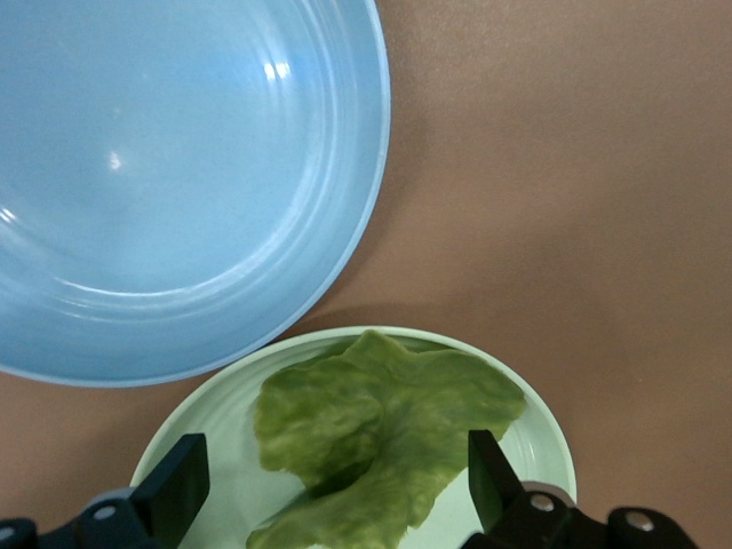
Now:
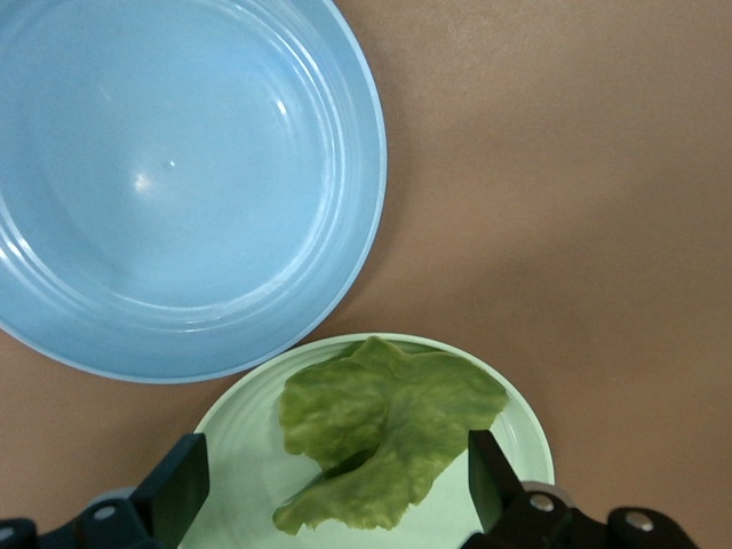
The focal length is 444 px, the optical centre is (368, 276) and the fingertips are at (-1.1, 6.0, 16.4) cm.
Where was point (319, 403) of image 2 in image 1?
[303, 409]
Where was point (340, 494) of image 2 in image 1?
[326, 518]
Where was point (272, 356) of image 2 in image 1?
[246, 353]
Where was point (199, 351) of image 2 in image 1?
[155, 347]
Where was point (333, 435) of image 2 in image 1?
[319, 447]
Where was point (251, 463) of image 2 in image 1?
[220, 480]
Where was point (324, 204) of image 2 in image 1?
[311, 168]
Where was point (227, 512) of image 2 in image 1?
[190, 539]
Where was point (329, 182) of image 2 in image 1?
[318, 141]
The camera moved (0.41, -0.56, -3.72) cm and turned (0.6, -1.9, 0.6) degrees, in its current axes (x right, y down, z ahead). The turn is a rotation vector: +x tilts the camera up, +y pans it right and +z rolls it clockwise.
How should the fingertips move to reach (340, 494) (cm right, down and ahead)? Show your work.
Match in image 1: (326, 518)
Lens distortion: small
Corrected for the turn = (326, 518) rotated by (-0.6, 1.9, -0.6) degrees = (343, 524)
Disparity in y = 524 − 494 = 30 px
Pixels from centre = 524 − 276 = 248 px
Depth = (focal length × move down − pixels from centre × move ahead) ÷ disparity = (444 × (-0.56) − 248 × (-3.72)) ÷ 30 = (-248.64 − (-922.56)) ÷ 30 = 673.92 ÷ 30 = 22.5 cm
Right of the camera ≈ -1.5 cm
Down from the camera ≈ 11.2 cm
From the fingertips = (right, down, depth) − fingertips = (-1.5, 11.2, 22.5) − (-1.1, 6.0, 16.4) = (-0.4, 5.2, 6.1) cm
Would closing now pinch that exact spot? no
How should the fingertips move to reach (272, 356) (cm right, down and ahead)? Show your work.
Match in image 1: (246, 353)
Lens distortion: small
Corrected for the turn = (246, 353) rotated by (-0.6, 1.9, -0.6) degrees = (262, 358)
Disparity in x = 262 − 272 = -10 px
Pixels from centre = 262 − 368 = -106 px
Depth = (focal length × move right − pixels from centre × move ahead) ÷ disparity = (444 × 0.41 − (-106) × (-3.72)) ÷ (-10) = (182.04 − 394.32) ÷ (-10) = -212.28 ÷ (-10) = 21.2 cm
Right of the camera = (x − centre x) × depth ÷ focal length = (272 − 368) × 21.2 ÷ 444 = -4.6 cm
Down from the camera = (y − centre y) × depth ÷ focal length = (356 − 276) × 21.2 ÷ 444 = 3.8 cm
From the fingertips = (right, down, depth) − fingertips = (-4.6, 3.8, 21.2) − (-1.1, 6.0, 16.4) = (-3.5, -2.2, 4.8) cm
Would closing now pinch that exact spot? no
